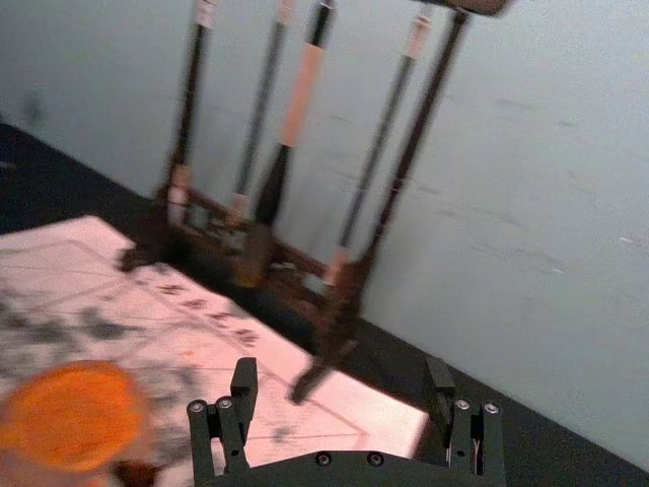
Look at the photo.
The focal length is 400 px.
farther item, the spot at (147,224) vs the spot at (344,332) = the spot at (147,224)
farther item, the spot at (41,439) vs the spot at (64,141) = the spot at (64,141)
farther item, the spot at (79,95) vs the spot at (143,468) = the spot at (79,95)
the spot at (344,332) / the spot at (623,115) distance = 30.8 centimeters
